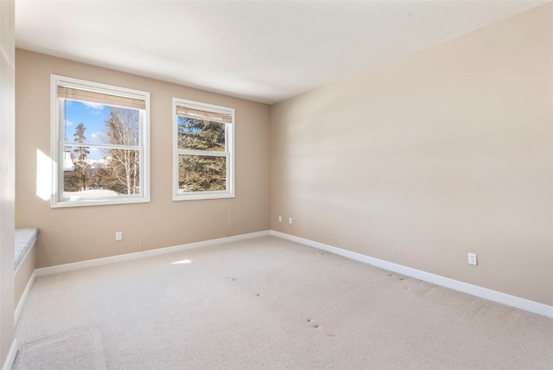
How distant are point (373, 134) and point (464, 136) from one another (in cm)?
106

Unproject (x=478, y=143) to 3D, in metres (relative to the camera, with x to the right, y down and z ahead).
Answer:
(1.97, -0.40, 2.60)

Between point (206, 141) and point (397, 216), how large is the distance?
3.21 m

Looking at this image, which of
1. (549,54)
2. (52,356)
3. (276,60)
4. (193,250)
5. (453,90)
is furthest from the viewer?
(193,250)

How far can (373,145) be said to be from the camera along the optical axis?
139 inches

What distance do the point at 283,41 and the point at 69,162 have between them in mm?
3010

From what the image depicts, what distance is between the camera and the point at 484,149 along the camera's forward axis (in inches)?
101

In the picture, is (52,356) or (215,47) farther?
(215,47)

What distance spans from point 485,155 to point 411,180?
2.46ft

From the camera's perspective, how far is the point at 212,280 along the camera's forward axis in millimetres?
2988

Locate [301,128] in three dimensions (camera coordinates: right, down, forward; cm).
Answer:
(43, -98, 461)

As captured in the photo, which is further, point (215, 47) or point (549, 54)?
point (215, 47)

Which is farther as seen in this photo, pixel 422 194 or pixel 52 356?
pixel 422 194

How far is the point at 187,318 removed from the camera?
218 cm

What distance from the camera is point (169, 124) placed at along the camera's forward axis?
4074 mm

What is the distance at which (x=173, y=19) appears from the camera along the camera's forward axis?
7.93ft

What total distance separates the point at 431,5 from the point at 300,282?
2.88 meters

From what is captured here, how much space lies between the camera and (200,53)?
3.06 meters

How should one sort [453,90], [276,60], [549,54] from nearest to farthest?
[549,54] → [453,90] → [276,60]

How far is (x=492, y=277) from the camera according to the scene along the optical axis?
2535 mm

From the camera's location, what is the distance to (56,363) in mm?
1649

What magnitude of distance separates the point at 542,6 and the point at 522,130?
103cm

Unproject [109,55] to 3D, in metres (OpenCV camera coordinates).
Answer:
(-1.97, -1.53, 3.13)
